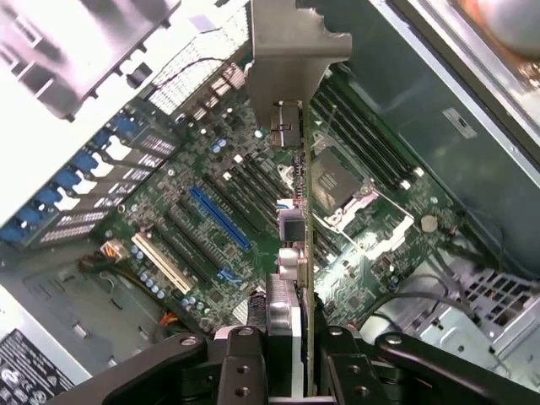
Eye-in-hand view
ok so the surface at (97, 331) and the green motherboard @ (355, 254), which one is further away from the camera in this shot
the green motherboard @ (355, 254)
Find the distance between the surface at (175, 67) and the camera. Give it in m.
0.247 m
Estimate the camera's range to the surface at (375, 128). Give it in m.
0.370 m
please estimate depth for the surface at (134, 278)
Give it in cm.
37.4 cm
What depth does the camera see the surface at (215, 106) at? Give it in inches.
14.5 in
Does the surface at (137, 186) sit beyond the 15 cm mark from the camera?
yes
